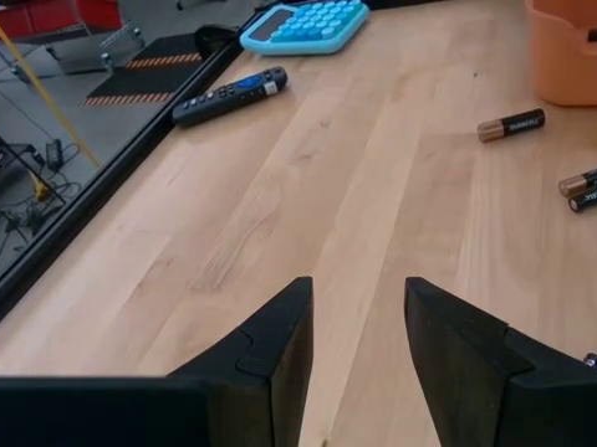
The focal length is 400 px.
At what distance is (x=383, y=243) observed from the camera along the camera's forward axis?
0.275 m

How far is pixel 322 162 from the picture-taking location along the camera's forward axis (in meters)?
0.360

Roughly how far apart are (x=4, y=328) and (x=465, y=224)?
1.225ft

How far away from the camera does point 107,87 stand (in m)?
3.498

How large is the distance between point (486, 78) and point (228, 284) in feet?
0.980

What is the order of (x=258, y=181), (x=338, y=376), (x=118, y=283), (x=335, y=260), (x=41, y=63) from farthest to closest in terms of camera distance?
(x=41, y=63)
(x=258, y=181)
(x=118, y=283)
(x=335, y=260)
(x=338, y=376)

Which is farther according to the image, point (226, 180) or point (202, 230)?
point (226, 180)

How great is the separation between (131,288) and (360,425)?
0.699ft

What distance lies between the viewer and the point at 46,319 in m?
0.336

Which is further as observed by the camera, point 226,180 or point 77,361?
point 226,180

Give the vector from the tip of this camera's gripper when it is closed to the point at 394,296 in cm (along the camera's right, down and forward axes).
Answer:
(4.1, 2.5, 13.6)

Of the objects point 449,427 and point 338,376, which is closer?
point 449,427

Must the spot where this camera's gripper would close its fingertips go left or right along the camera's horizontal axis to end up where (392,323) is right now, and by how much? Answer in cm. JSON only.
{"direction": "right", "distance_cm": 3.7}

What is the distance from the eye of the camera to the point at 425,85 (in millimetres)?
392

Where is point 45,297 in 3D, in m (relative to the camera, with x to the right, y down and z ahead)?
(-0.215, 0.063, 0.357)

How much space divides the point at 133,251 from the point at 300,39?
0.339 meters

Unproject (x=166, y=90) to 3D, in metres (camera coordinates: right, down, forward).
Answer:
(-0.975, -0.989, 3.063)

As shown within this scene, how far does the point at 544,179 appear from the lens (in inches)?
10.48

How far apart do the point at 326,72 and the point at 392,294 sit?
31.9 cm

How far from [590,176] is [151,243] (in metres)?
0.338

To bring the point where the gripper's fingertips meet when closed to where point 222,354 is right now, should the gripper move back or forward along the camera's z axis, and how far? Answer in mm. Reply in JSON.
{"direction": "back", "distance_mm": 43}

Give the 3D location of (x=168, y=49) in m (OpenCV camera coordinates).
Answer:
(-1.163, -1.571, 3.716)

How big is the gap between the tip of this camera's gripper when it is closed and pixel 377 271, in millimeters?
157

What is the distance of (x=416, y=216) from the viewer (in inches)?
11.10

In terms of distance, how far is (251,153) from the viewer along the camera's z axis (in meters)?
0.407

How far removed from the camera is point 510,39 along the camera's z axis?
39.9 cm

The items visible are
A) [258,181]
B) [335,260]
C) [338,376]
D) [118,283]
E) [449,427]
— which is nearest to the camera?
[449,427]
